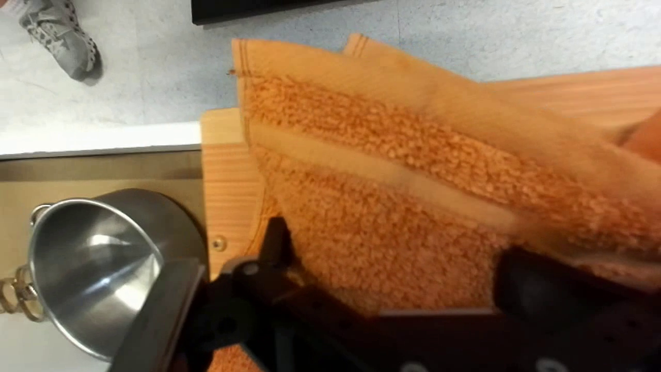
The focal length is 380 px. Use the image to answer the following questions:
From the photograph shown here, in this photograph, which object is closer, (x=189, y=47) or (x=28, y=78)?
(x=189, y=47)

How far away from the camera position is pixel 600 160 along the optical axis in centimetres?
11.2

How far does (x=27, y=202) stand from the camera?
0.349 meters

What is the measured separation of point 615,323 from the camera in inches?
3.17

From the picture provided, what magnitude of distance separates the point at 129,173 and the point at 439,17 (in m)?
0.607

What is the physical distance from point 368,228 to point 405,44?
0.663 meters

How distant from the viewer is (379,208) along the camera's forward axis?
127 mm

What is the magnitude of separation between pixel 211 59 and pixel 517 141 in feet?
2.749

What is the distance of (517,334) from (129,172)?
0.984ft

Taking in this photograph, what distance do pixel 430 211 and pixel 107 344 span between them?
0.871ft

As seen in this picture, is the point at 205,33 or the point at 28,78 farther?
the point at 28,78

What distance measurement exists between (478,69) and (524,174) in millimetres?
631

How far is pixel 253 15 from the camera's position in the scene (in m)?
0.804

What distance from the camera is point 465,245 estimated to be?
0.124 meters

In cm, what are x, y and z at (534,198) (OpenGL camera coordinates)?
(6.4, -0.4, -11.8)

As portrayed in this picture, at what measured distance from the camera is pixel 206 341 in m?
0.098

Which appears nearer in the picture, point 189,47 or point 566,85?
point 566,85

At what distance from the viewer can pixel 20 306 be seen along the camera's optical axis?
35.8 centimetres

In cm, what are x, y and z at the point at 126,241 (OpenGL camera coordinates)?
(-16.0, -4.3, -30.0)

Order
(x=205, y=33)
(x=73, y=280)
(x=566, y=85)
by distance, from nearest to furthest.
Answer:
1. (x=566, y=85)
2. (x=73, y=280)
3. (x=205, y=33)

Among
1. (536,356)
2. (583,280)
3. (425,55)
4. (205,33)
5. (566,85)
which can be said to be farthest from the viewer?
(205,33)

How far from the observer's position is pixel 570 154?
0.375 feet

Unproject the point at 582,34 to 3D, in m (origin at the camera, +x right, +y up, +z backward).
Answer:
(0.416, 0.249, -0.623)
